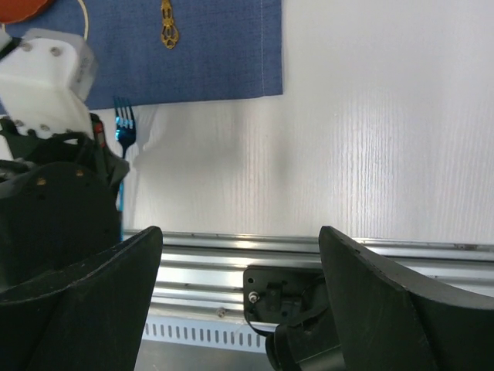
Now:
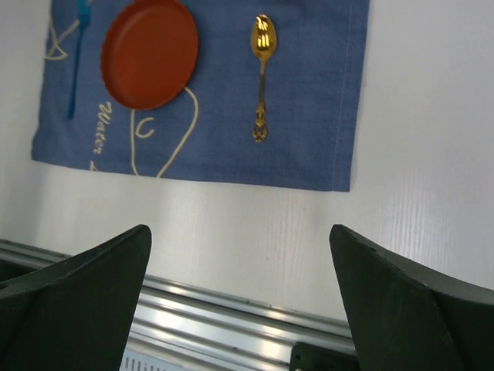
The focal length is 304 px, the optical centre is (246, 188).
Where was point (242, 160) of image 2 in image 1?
[155, 74]
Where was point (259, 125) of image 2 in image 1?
[168, 26]
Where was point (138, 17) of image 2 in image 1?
out of view
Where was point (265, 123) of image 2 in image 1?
[174, 22]
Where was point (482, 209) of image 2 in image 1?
[424, 93]
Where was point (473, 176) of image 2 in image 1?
[414, 55]
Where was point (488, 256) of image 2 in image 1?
[430, 143]
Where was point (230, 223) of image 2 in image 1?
[155, 153]
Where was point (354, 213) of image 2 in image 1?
[291, 118]
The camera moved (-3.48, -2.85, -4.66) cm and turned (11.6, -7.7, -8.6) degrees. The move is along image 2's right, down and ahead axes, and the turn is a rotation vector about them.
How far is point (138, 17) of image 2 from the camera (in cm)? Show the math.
In image 1: out of view, so can't triangulate
Estimated depth ≈ 47.4 cm
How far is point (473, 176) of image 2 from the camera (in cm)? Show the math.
In image 1: (414, 55)
Lens distortion: small
With the camera's turn undone = (414, 55) rotated by (-11.6, 7.7, 8.6) degrees = (474, 144)
Disparity in y = 144 - 176 = -32 px
Pixels from centre = 144 - 188 = -44 px
Depth = (focal length × move down - pixels from centre × move ahead) / disparity = (304 × (-2.85) - (-44) × (-4.66)) / (-32) = (-866.4 - 205.04) / (-32) = -1071.44 / (-32) = 33.5 cm
